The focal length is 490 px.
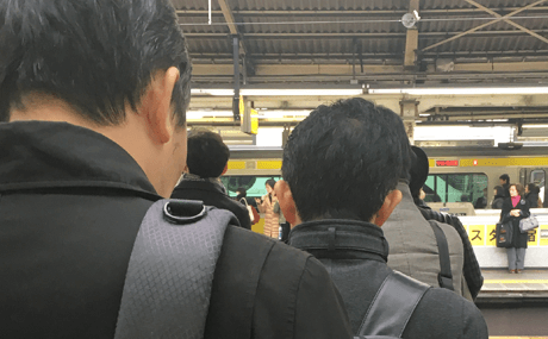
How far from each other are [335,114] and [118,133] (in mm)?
734

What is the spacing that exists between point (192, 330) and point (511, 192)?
8850 millimetres

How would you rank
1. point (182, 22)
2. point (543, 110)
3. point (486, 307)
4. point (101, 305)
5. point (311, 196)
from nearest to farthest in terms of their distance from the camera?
point (101, 305), point (311, 196), point (486, 307), point (182, 22), point (543, 110)

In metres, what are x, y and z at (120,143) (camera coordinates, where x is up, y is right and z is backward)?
(0.03, -0.19, -0.64)

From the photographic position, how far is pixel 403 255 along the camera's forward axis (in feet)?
5.49

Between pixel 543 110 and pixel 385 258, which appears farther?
pixel 543 110

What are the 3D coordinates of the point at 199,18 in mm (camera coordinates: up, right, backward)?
(2585, -1252, -8604)

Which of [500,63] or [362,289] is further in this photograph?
[500,63]

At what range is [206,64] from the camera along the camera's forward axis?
9910mm

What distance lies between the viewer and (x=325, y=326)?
50cm

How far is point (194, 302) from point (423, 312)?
660 mm

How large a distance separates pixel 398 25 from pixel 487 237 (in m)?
4.06

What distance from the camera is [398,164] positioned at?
4.07 feet

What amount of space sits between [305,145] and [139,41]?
665 millimetres

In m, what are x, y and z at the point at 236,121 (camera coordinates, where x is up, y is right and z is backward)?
(0.81, -0.62, -8.48)

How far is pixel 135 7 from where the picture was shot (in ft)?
2.15

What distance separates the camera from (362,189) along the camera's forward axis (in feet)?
3.90

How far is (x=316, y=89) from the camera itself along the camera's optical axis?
7891mm

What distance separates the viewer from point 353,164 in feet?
3.89

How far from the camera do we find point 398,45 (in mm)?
9051

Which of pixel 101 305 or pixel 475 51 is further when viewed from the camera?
pixel 475 51

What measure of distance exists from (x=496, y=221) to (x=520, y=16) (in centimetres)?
348

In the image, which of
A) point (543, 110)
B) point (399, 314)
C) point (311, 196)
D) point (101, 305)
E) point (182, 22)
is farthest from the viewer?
point (543, 110)
